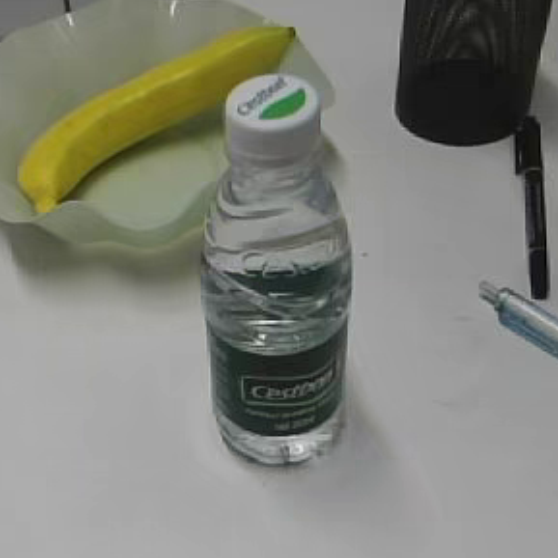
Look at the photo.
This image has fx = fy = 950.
[request] Does the width of the bottle located at (275, 273) exceed 3.2 centimetres?
a) Yes b) No
[reply] a)
[request] which is deeper the bottle located at (275, 273) or the pen holder located at (475, 18)
a) the bottle b) the pen holder
[reply] b)
